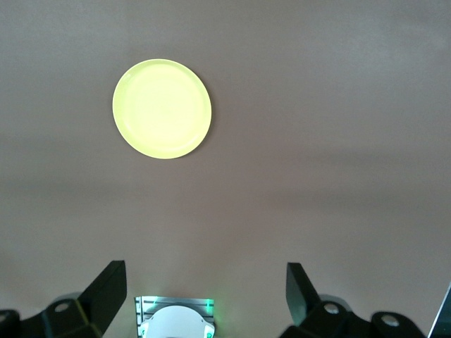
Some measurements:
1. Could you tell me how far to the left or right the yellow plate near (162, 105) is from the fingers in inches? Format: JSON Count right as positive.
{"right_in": -4.3}
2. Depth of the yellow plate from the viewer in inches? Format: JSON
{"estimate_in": 20.6}
